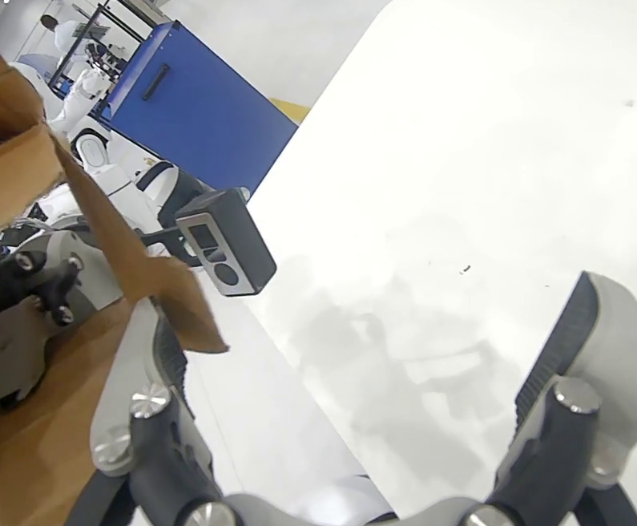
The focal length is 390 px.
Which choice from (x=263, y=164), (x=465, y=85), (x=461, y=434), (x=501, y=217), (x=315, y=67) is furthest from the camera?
(x=315, y=67)

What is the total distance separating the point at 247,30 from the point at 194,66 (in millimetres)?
2800

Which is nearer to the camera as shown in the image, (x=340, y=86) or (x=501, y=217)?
(x=501, y=217)

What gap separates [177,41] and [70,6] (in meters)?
5.40

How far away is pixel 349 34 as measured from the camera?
2249 mm

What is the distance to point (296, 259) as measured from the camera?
559 millimetres

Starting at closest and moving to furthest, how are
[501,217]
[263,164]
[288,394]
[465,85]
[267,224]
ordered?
1. [501,217]
2. [465,85]
3. [267,224]
4. [288,394]
5. [263,164]

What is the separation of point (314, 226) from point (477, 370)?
31.6 centimetres

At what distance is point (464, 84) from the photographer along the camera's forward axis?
0.48 metres

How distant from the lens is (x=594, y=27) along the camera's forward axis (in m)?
0.38

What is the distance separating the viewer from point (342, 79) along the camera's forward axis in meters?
0.69

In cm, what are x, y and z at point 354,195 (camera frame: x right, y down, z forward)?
(5.9, -9.5, 52.8)

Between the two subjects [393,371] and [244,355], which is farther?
[244,355]

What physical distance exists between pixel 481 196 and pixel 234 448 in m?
1.40

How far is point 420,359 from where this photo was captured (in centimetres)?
35.7

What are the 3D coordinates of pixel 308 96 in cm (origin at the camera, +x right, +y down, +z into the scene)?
(-2.4, -96.8, 223.4)

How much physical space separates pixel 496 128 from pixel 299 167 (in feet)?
1.10

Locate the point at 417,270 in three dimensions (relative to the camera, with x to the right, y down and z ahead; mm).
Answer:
(112, 7, 403)

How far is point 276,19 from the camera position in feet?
10.81

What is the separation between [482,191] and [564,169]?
0.08 metres

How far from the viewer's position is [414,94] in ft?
1.75

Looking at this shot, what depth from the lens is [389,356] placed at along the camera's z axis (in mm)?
383

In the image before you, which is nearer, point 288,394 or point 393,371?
point 393,371
